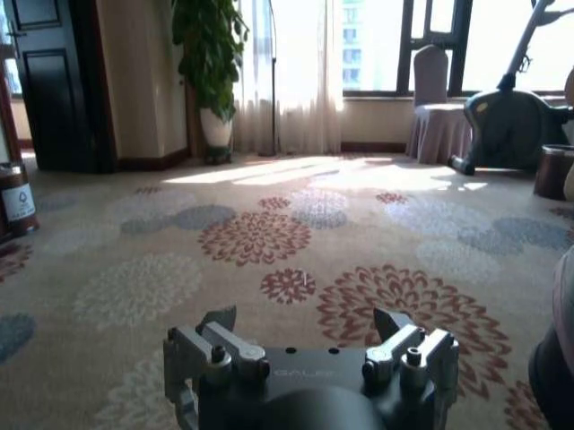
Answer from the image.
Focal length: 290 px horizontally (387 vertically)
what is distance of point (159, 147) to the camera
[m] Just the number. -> 2.686
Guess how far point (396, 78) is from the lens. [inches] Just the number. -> 136.4
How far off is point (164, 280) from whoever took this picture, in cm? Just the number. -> 113.3
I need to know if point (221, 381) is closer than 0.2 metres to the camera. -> yep
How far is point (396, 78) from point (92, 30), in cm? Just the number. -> 310.7
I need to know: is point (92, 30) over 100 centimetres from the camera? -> yep
